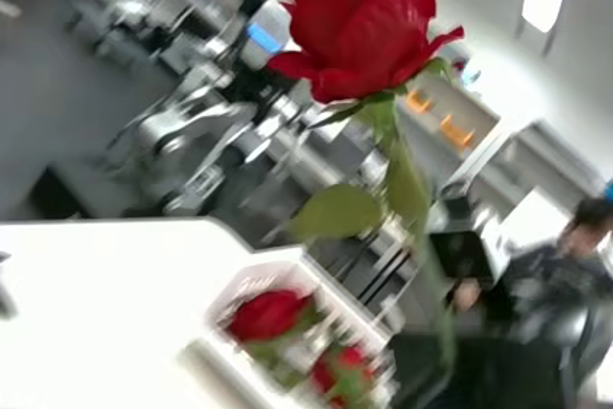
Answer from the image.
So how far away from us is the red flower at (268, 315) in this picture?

It's about 74.8 centimeters away.

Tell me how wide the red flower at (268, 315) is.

6.2 centimeters

